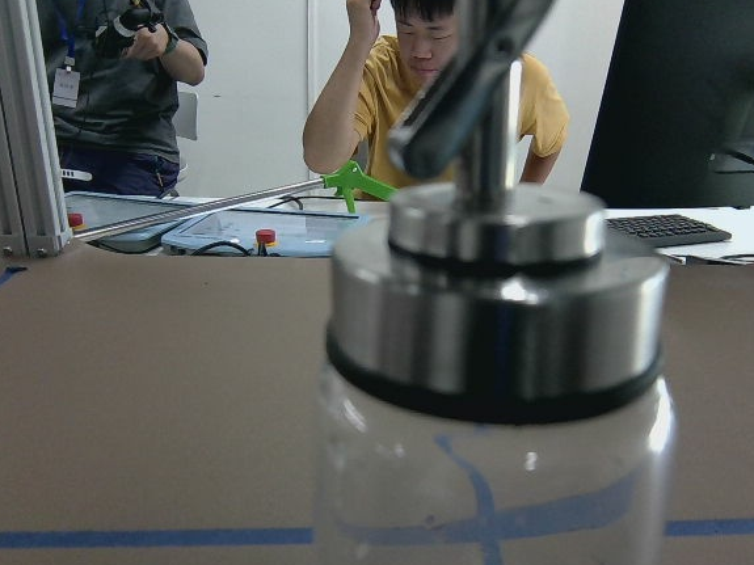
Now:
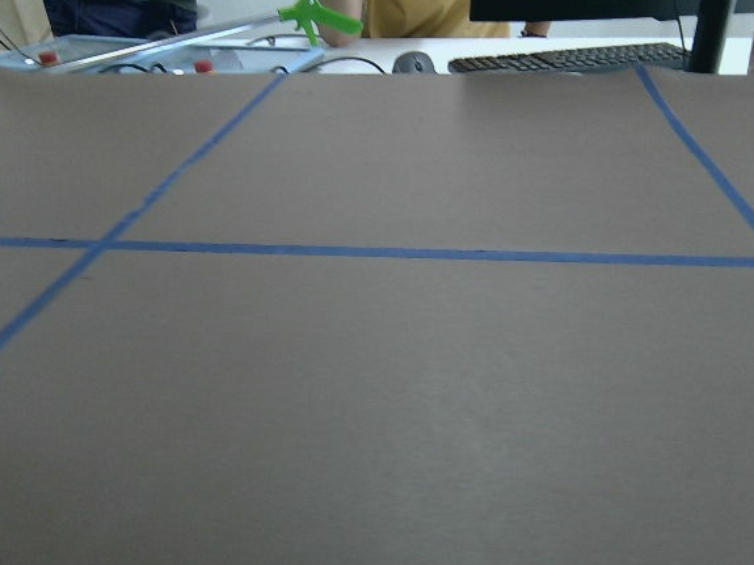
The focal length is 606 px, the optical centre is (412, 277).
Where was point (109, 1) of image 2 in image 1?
[94, 152]
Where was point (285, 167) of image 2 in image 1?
hidden
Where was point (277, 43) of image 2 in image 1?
[306, 206]
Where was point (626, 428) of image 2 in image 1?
out of view
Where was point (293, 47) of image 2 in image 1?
[334, 213]
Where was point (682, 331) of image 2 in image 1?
out of view
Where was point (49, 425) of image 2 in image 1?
out of view
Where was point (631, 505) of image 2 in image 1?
out of view
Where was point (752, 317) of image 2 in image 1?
out of view
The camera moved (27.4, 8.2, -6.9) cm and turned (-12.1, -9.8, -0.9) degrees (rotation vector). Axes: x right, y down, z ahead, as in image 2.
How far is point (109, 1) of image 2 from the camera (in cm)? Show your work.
In image 1: (94, 152)
Lens distortion: small
With the camera's turn undone = (94, 152) rotated by (12.1, 9.8, 0.9) degrees = (203, 21)
Disparity in x = 203 - 109 = 94 px
Pixels from centre = 203 - 412 = -209 px
Depth = (focal length · move right - pixels from centre · move ahead) / disparity = (606 · 27.4 - (-209) · (-6.9)) / 94 = (16604.4 - 1442.1) / 94 = 15162.3 / 94 = 161.3 cm
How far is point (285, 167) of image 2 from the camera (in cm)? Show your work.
In image 1: hidden, so can't triangulate
Depth ≈ 46.9 cm
